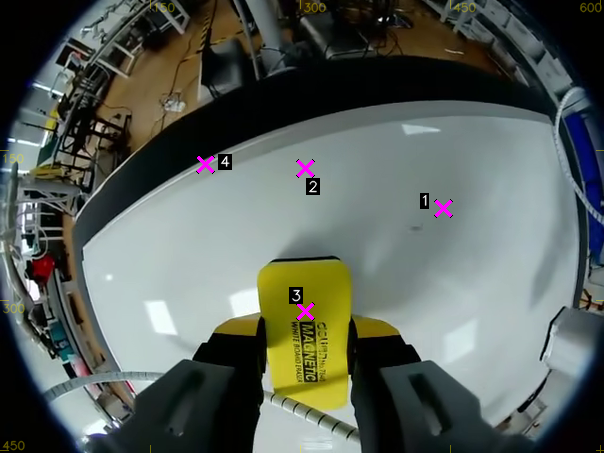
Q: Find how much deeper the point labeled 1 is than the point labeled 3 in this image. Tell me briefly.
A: Looks like 0.025 metres.
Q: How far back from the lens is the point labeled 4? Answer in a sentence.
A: The camera is 0.140 metres from the point labeled 4.
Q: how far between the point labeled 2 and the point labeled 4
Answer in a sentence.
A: I'd say 0.082 metres.
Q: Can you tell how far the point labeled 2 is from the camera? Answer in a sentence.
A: It's roughly 0.129 metres from the lens.
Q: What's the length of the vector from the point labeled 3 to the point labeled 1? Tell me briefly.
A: roughly 0.116 metres
